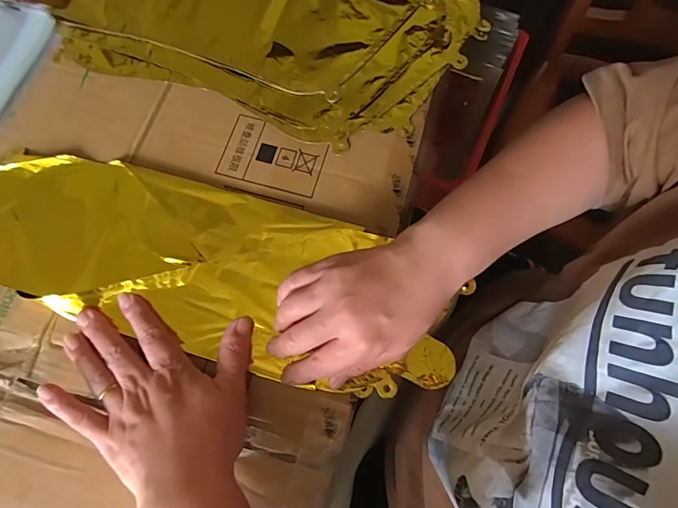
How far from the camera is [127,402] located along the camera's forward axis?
294mm

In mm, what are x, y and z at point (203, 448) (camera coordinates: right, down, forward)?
(-83, 120, 261)

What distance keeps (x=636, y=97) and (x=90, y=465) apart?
458 mm

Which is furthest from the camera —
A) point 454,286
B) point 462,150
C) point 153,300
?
point 462,150

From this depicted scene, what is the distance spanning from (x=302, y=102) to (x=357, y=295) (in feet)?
0.715

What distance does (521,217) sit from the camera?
29.8cm

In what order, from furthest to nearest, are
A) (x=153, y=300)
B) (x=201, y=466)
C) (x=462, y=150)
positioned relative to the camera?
1. (x=462, y=150)
2. (x=153, y=300)
3. (x=201, y=466)

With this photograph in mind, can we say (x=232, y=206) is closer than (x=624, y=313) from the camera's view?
No

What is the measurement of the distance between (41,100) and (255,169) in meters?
0.218

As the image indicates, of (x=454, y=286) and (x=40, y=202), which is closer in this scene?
(x=454, y=286)

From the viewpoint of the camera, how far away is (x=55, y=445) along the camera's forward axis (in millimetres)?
309

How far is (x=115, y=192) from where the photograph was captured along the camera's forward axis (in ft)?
1.206

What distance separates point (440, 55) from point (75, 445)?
0.457 meters

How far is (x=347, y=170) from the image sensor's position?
1.248 feet

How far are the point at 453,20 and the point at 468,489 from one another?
0.426 metres

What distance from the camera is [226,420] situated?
0.913 ft

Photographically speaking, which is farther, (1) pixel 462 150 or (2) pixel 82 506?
(1) pixel 462 150

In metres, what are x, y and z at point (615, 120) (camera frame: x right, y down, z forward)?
(0.196, -0.094, 0.290)

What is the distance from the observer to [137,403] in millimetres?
291

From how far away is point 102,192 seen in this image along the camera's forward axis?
1.209 feet

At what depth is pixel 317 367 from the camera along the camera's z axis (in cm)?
29.0

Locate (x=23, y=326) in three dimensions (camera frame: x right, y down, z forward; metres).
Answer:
(-0.247, 0.057, 0.339)

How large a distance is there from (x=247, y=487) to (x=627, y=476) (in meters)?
0.235
